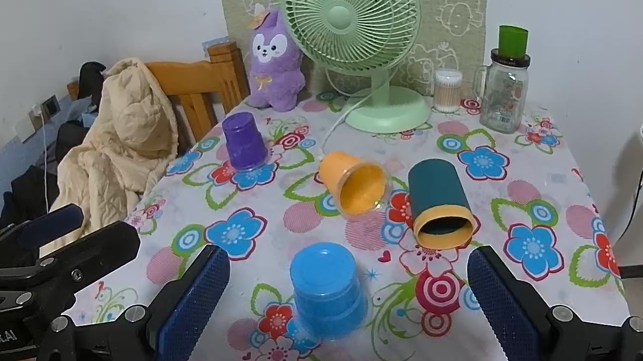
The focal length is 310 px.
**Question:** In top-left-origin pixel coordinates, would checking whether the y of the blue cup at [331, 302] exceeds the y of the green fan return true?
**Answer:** Yes

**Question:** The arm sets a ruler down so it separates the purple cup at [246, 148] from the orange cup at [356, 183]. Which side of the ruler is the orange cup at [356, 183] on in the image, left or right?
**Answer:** Right

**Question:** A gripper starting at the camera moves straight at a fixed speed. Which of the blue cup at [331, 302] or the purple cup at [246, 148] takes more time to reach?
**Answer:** The purple cup

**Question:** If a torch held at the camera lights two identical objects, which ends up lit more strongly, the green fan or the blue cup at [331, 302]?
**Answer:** The blue cup

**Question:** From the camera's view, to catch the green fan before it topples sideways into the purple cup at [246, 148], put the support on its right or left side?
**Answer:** Left

